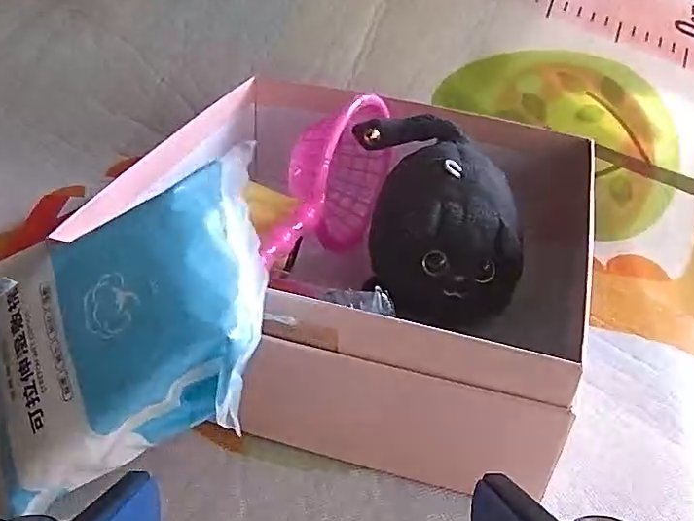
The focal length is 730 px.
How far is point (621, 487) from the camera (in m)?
0.26
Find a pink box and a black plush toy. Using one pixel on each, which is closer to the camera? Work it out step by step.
Pink box: at (402, 397), depth ≈ 23.6 cm
Black plush toy: at (446, 240), depth ≈ 29.0 cm
Comparison: 23.6 < 29.0
Answer: pink box
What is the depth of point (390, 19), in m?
0.46
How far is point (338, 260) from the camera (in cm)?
34.2
